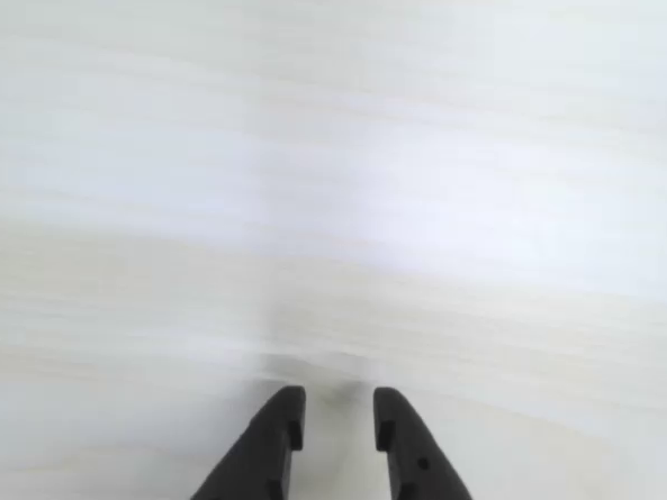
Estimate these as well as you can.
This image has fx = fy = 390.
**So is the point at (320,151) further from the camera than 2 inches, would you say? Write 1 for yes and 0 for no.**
1

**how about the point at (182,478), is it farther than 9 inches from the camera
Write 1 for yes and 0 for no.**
0

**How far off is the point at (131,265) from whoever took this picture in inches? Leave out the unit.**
5.0

